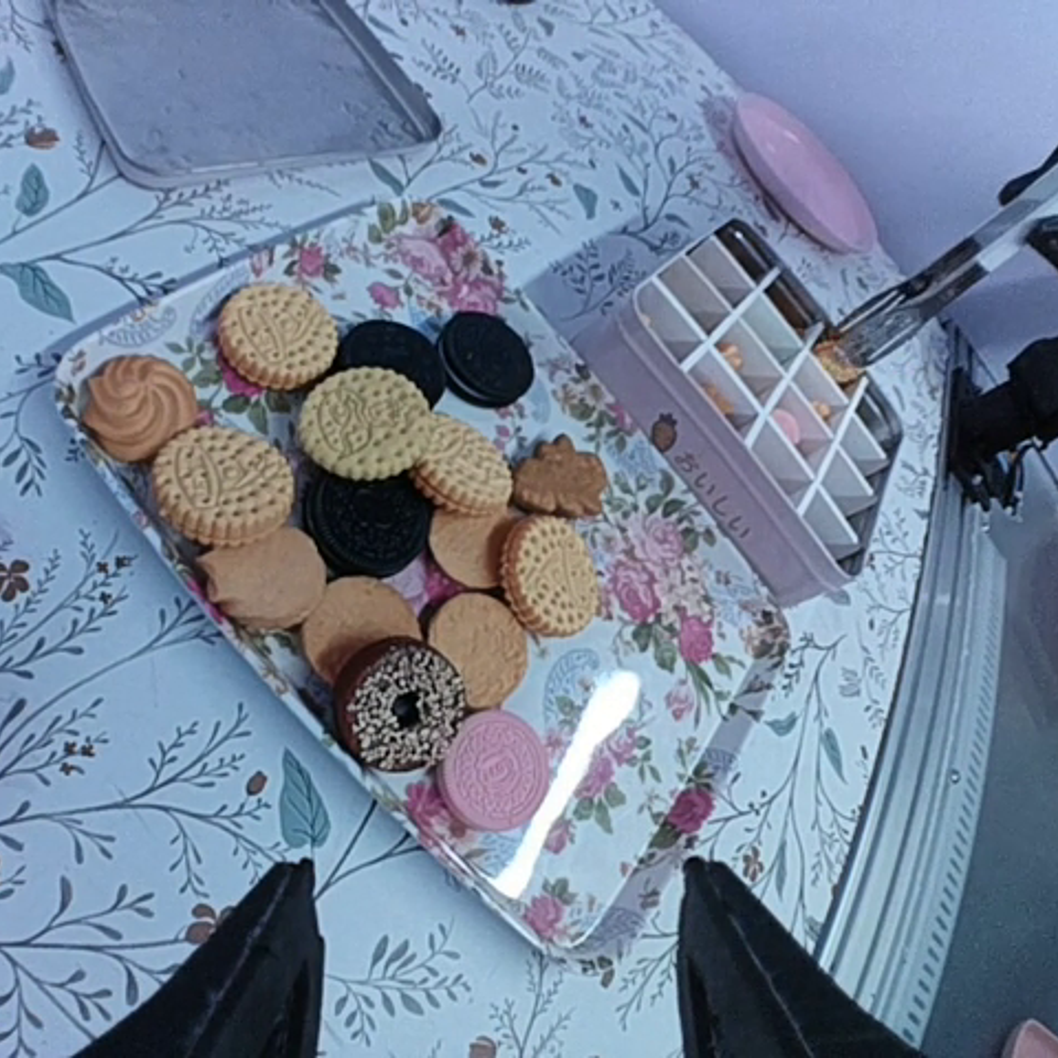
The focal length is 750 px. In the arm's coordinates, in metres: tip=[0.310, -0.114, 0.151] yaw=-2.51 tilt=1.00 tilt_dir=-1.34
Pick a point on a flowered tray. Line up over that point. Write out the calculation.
Flowered tray: pixel (644, 704)
Going straight down, the gripper lands at: (255, 860)
Offset right in the picture ≈ 0.158 m
Offset up in the picture ≈ 0.067 m
Picture right, in the arm's axes = (cos(yaw), sin(yaw)) = (cos(-2.51), sin(-2.51)) = (-0.807, -0.590)
Picture up, in the arm's axes = (-sin(yaw), cos(yaw)) = (0.590, -0.807)
Move = offset right * picture right + offset up * picture up = 0.158 * (-0.807, -0.590) + 0.067 * (0.590, -0.807) = (-0.088, -0.147) m
Goal = tip + move = (0.310, -0.114) + (-0.088, -0.147) = (0.222, -0.261) m
Distance to move = sqrt((-0.088)^2 + (-0.147)^2) = 0.171 m
Lined up already (within 0.02 m)? 0.171 >= 0.02, so no
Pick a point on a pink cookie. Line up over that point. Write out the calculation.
Pink cookie: pixel (492, 776)
Going straight down, the gripper lands at: (255, 860)
Offset right in the picture ≈ 0.081 m
Offset up in the picture ≈ 0.033 m
Picture right, in the arm's axes = (cos(yaw), sin(yaw)) = (cos(-2.51), sin(-2.51)) = (-0.807, -0.590)
Picture up, in the arm's axes = (-sin(yaw), cos(yaw)) = (0.590, -0.807)
Move = offset right * picture right + offset up * picture up = 0.081 * (-0.807, -0.590) + 0.033 * (0.590, -0.807) = (-0.046, -0.074) m
Goal = tip + move = (0.310, -0.114) + (-0.046, -0.074) = (0.264, -0.188) m
Distance to move = sqrt((-0.046)^2 + (-0.074)^2) = 0.087 m
Lined up already (within 0.02 m)? 0.087 >= 0.02, so no
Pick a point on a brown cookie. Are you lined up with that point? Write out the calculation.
Brown cookie: pixel (565, 479)
Going straight down, the gripper lands at: (255, 860)
Offset right in the picture ≈ 0.113 m
Offset up in the picture ≈ 0.158 m
Picture right, in the arm's axes = (cos(yaw), sin(yaw)) = (cos(-2.51), sin(-2.51)) = (-0.807, -0.590)
Picture up, in the arm's axes = (-sin(yaw), cos(yaw)) = (0.590, -0.807)
Move = offset right * picture right + offset up * picture up = 0.113 * (-0.807, -0.590) + 0.158 * (0.590, -0.807) = (0.002, -0.194) m
Goal = tip + move = (0.310, -0.114) + (0.002, -0.194) = (0.312, -0.308) m
Distance to move = sqrt(0.002^2 + (-0.194)^2) = 0.194 m
Lined up (within 0.02 m)? 0.194 >= 0.02, so no
